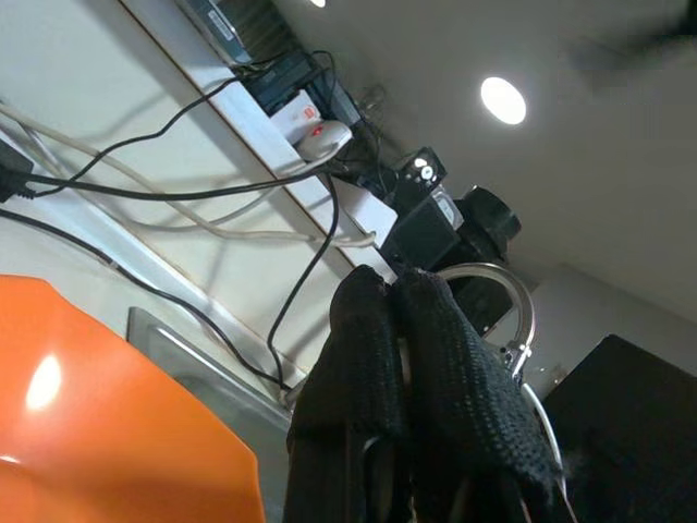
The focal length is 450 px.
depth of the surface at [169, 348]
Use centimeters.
43.7 centimeters from the camera.

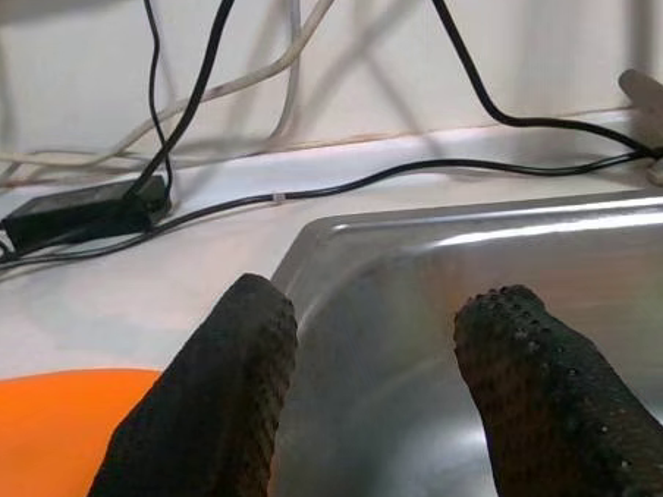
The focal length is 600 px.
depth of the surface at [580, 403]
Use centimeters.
6.7 centimeters from the camera.

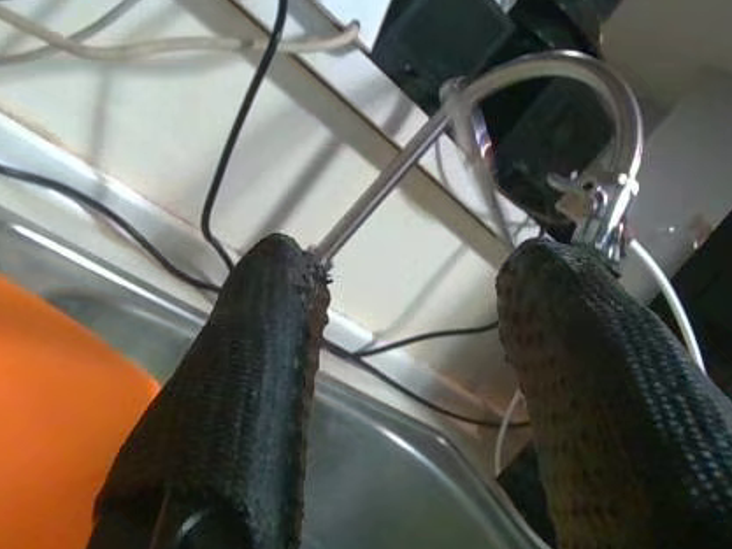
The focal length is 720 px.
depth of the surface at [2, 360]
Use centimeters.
23.3 centimeters from the camera.

